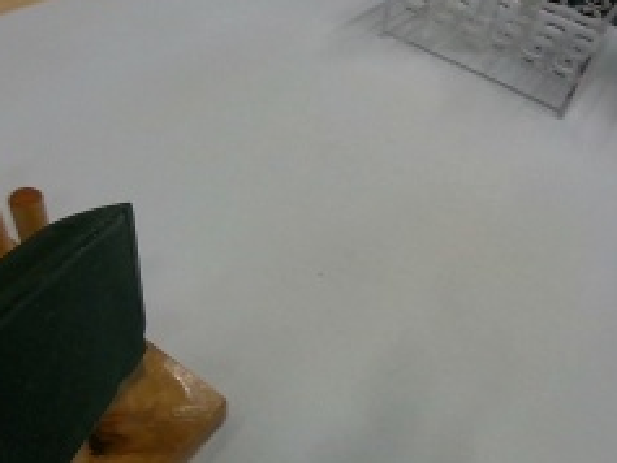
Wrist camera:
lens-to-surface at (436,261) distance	0.282 meters.
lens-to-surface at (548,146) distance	0.358 meters.
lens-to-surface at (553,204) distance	0.320 meters.
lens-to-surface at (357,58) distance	0.408 meters.
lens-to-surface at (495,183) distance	0.327 meters.
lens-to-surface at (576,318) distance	0.264 meters.
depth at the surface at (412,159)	0.335 meters.
